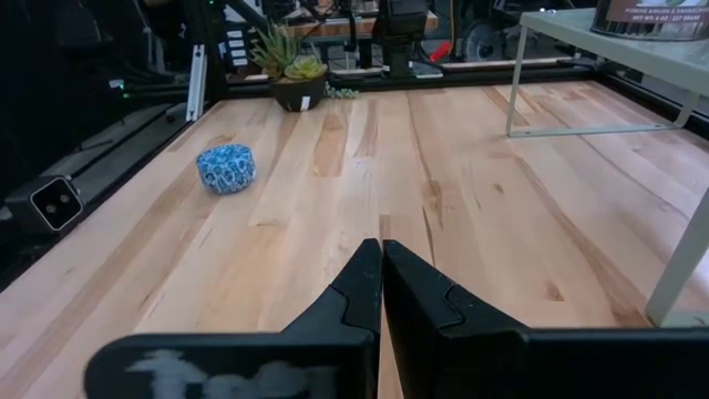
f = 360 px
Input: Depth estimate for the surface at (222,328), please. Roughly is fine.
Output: I'd estimate 25 cm.
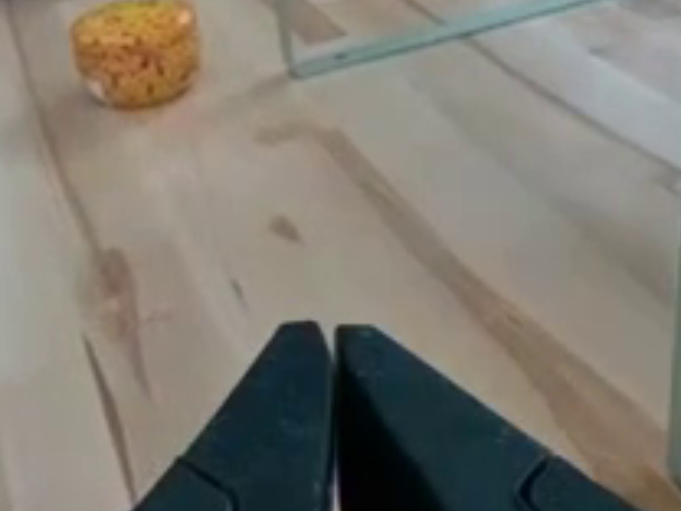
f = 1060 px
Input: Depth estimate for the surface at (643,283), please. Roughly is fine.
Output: I'd estimate 36 cm.
